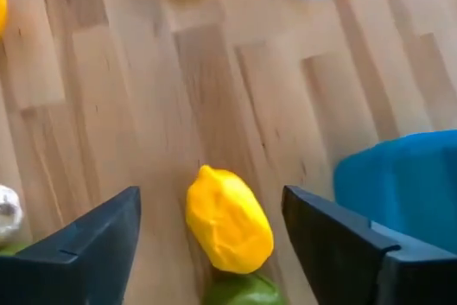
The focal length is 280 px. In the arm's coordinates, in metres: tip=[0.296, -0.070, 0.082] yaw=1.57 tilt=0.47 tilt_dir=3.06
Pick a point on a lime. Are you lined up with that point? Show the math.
Lime: at (245, 291)
Spot straight below the gripper: (203, 192)
Error right in the image ~ 0.026 m
Error up in the image ~ -0.059 m
Image right, in the arm's axes = (cos(yaw), sin(yaw)) = (cos(1.57), sin(1.57)) = (0.001, 1.000)
Image up, in the arm's axes = (-sin(yaw), cos(yaw)) = (-1.000, 0.001)
Move = error right * image right + error up * image up = 0.026 * (0.001, 1.000) + (-0.059) * (-1.000, 0.001) = (0.059, 0.026) m
New position = tip + move = (0.296, -0.070) + (0.059, 0.026) = (0.355, -0.044) m
Length of the move = sqrt(0.059**2 + 0.026**2) = 0.064 m
Lined up (within 0.02 m)? 0.064 >= 0.02, so no
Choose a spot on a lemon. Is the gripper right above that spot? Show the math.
Lemon: at (228, 220)
Spot straight below the gripper: (203, 192)
Error right in the image ~ 0.014 m
Error up in the image ~ -0.015 m
Image right, in the arm's axes = (cos(yaw), sin(yaw)) = (cos(1.57), sin(1.57)) = (0.001, 1.000)
Image up, in the arm's axes = (-sin(yaw), cos(yaw)) = (-1.000, 0.001)
Move = error right * image right + error up * image up = 0.014 * (0.001, 1.000) + (-0.015) * (-1.000, 0.001) = (0.015, 0.014) m
New position = tip + move = (0.296, -0.070) + (0.015, 0.014) = (0.311, -0.056) m
Length of the move = sqrt(0.015**2 + 0.014**2) = 0.021 m
Lined up (within 0.02 m)? 0.021 >= 0.02, so no
